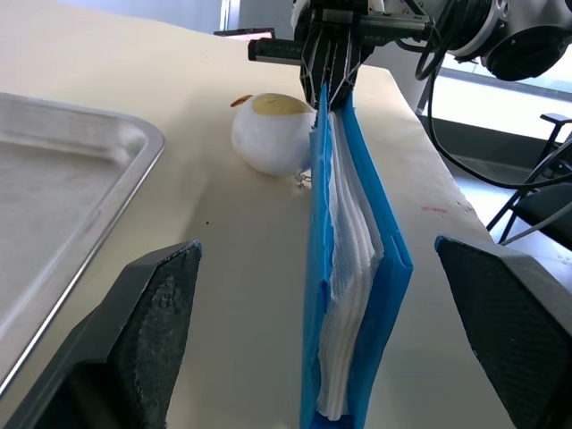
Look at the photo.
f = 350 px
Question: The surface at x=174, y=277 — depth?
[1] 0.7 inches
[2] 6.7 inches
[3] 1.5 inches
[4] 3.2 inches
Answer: 4

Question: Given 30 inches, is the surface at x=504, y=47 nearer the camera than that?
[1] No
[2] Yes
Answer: 2

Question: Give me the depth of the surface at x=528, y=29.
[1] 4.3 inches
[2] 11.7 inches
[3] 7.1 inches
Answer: 2

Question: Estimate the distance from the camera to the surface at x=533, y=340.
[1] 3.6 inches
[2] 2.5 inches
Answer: 2

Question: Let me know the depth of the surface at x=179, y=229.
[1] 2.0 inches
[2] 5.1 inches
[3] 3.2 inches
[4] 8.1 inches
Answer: 4

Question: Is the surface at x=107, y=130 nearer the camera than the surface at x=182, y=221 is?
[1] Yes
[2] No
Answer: 2

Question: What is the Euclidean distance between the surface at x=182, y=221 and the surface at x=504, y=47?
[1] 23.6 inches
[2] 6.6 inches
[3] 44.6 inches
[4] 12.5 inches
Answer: 4

